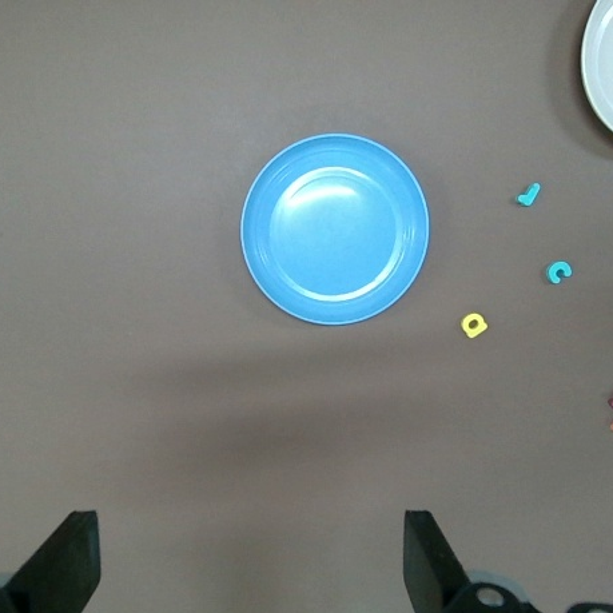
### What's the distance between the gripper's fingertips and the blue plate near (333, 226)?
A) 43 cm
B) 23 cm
A

